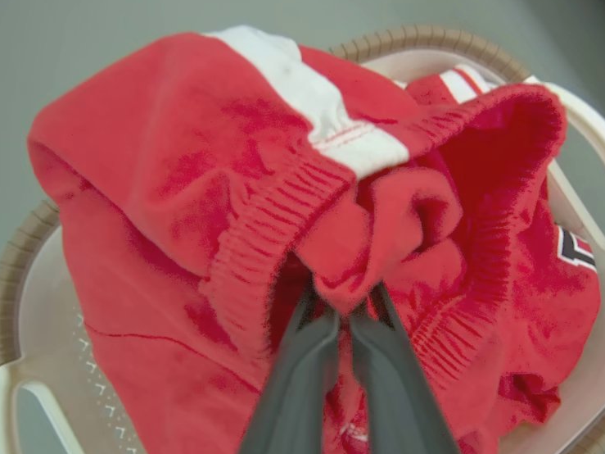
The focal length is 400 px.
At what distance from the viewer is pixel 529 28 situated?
14.64 inches

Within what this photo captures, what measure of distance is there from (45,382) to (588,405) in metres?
0.261

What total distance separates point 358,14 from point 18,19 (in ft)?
0.987

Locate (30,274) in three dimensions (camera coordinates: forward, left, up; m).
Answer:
(0.185, 0.122, -0.022)

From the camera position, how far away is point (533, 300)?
19.3cm

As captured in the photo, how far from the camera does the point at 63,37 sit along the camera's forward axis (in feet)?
1.173

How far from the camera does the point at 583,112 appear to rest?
0.175 metres

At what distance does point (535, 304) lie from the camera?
193 mm

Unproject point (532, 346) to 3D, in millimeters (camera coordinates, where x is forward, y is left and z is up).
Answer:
(186, -114, -59)

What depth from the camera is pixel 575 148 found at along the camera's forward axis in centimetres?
34.8

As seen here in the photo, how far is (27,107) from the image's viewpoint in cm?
34.6

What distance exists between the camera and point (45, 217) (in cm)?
18.2

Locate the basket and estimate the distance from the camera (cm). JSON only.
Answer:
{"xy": [7, 278], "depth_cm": 17.9}

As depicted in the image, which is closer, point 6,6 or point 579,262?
point 579,262

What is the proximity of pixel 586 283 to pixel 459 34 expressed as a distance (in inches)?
5.72

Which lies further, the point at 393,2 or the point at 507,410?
the point at 393,2

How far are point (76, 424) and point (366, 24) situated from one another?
371mm

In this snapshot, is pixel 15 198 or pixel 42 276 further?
pixel 15 198
